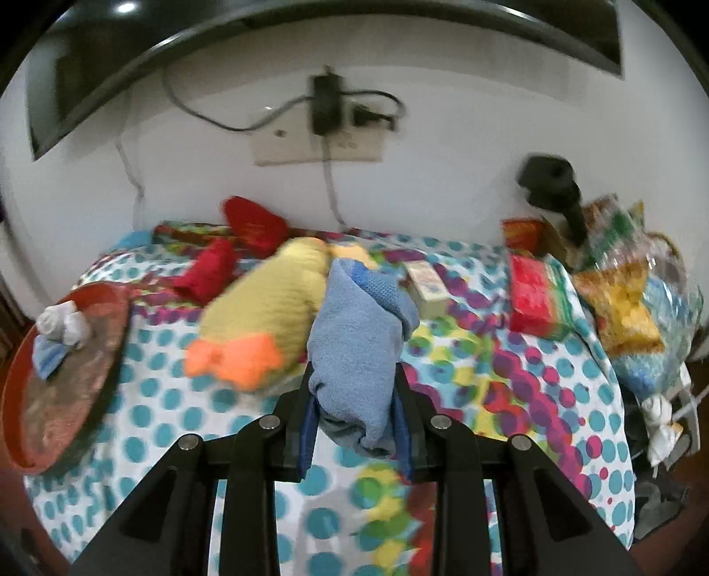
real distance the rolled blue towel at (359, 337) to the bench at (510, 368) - 19.8 cm.
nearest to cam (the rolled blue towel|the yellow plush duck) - The rolled blue towel.
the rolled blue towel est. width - 3.5 cm.
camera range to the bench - 22.3 cm.
